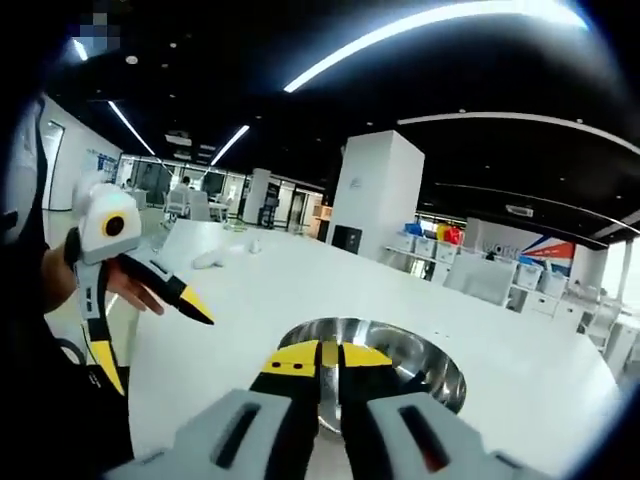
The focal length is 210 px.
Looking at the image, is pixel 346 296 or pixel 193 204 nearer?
pixel 346 296

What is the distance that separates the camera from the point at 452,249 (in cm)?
208.8

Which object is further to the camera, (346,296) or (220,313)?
(346,296)

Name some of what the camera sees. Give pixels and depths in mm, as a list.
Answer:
- stainless steel bowl [419, 365]: 198 mm
- bench [300, 281]: 679 mm

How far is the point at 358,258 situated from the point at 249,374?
3.883 ft

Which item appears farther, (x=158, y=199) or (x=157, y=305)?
(x=158, y=199)

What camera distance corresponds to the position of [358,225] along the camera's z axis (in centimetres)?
308.8

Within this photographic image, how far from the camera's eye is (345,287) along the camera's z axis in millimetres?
713

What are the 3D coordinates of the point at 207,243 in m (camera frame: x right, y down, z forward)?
(-0.575, 0.007, 0.880)

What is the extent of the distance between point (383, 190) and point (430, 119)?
130.6 centimetres

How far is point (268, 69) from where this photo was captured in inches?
77.83

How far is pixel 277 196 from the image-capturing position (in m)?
5.446

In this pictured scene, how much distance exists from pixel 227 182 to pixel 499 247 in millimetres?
9259

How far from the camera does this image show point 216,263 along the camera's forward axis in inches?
24.53

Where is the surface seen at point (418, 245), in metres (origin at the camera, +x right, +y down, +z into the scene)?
(1.117, 0.043, 2.486)

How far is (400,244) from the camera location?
271.2 centimetres

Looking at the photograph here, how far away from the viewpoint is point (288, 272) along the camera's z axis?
0.748m

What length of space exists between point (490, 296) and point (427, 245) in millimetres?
1345
